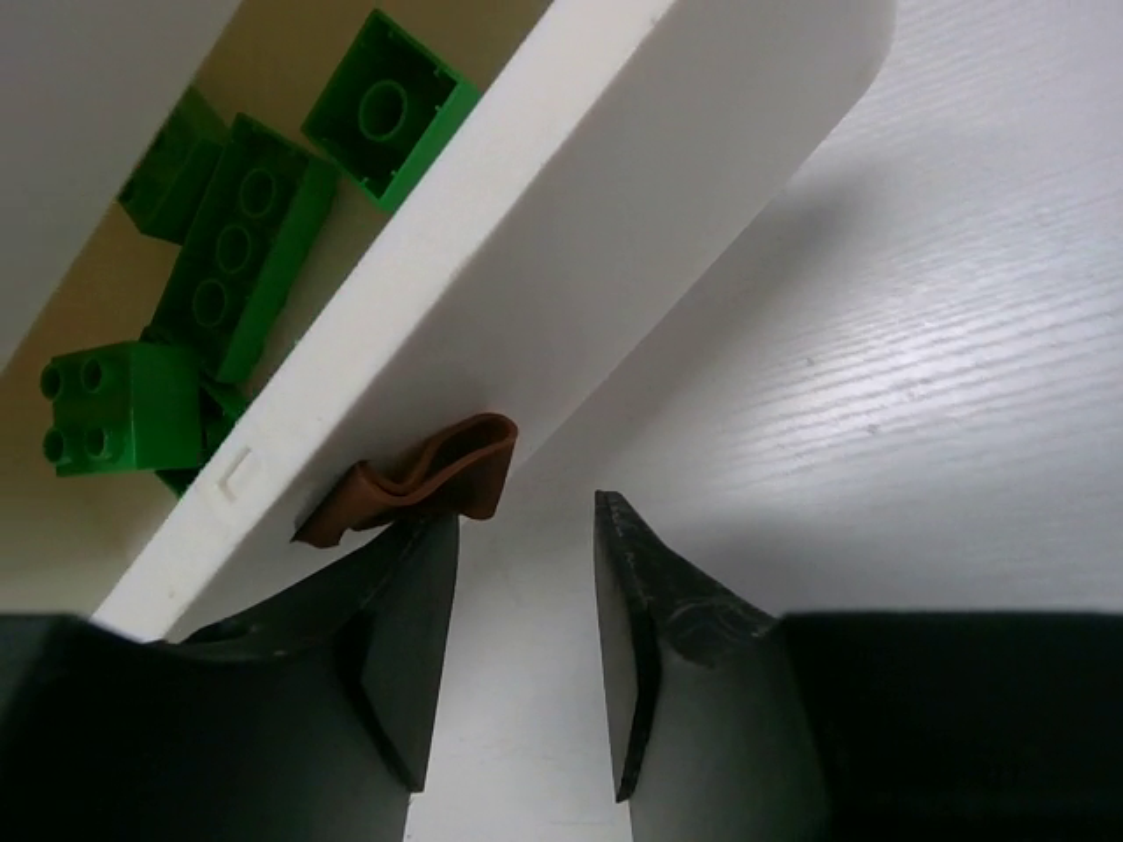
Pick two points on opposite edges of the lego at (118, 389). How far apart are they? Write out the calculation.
Physical span ≈ 3.1 cm
Edges: (115, 345), (124, 469)
Span in pixels = √((124 − 115)² + (469 − 345)²) = 124 px
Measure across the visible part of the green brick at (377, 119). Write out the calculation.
Physical span ≈ 3.4 cm
Edges: (340, 166), (430, 53)
Span in pixels = √((430 − 340)² + (166 − 53)²) = 144 px
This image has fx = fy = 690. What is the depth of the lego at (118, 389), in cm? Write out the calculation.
Distance = focal length × physical span / span in pixels = 690 × 3.1 / 124 = 17.2 cm
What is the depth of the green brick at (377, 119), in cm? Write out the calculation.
Distance = focal length × physical span / span in pixels = 690 × 3.4 / 144 = 16.3 cm
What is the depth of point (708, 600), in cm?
8.5
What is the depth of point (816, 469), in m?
0.210
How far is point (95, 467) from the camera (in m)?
0.172
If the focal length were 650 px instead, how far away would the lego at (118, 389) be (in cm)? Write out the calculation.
Distance = focal length × physical span / span in pixels = 650 × 3.1 / 124 = 16.2 cm
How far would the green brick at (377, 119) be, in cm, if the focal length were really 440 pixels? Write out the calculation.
Distance = focal length × physical span / span in pixels = 440 × 3.4 / 144 = 10.4 cm
